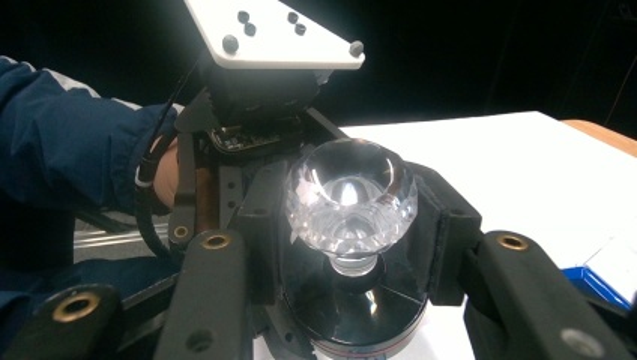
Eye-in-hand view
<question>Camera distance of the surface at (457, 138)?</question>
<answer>447 mm</answer>
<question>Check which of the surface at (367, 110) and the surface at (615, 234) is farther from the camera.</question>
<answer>The surface at (367, 110)</answer>
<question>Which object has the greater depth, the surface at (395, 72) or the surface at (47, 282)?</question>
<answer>The surface at (395, 72)</answer>
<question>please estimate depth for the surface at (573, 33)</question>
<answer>1168 mm</answer>
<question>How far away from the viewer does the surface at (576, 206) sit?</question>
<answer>317 mm</answer>
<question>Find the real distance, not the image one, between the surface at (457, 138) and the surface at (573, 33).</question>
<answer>1128 mm</answer>
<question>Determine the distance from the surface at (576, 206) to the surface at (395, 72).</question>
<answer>958 mm</answer>
